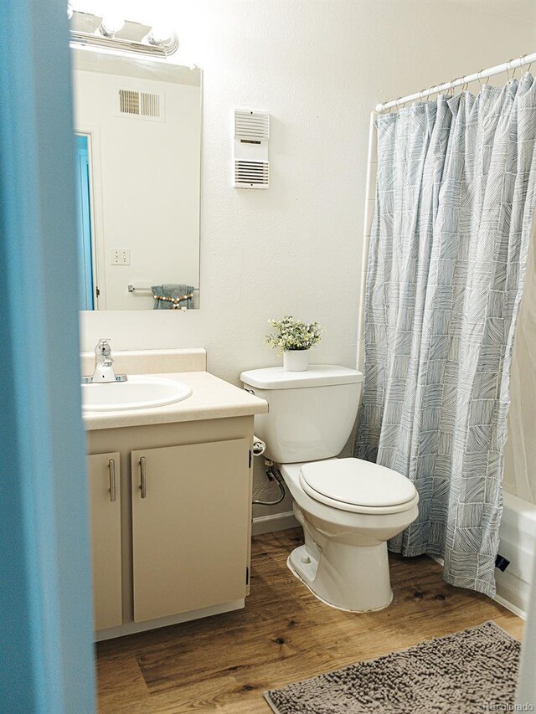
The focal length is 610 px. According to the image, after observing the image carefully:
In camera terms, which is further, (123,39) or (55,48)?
(123,39)

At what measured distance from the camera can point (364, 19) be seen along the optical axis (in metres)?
2.47

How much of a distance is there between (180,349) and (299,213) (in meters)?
0.74

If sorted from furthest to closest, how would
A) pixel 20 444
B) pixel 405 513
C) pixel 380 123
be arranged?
pixel 380 123
pixel 405 513
pixel 20 444

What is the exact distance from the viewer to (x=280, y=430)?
234 cm

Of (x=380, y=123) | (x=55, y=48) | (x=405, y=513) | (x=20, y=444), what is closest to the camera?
(x=55, y=48)

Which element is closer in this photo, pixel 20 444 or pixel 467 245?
pixel 20 444

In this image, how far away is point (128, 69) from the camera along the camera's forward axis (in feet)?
6.80

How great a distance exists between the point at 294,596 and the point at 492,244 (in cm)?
140

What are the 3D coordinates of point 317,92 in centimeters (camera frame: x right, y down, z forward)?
(20, -106, 244)

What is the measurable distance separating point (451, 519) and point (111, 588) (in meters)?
1.19

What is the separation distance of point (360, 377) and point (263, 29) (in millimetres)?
1379

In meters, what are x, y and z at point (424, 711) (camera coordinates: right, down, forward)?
(0.42, 0.95, 1.63)

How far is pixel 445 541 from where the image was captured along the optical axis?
2.33m

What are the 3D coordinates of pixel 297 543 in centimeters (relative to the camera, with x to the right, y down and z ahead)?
(12, 78, 256)

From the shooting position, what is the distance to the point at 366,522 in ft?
6.44

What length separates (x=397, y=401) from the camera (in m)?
2.44

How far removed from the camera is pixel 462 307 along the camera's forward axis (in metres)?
2.21

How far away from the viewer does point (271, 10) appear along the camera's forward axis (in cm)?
230

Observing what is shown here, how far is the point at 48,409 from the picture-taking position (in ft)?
1.21

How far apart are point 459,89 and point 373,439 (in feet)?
5.24

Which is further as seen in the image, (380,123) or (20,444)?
(380,123)

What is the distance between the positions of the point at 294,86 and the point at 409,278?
0.88m
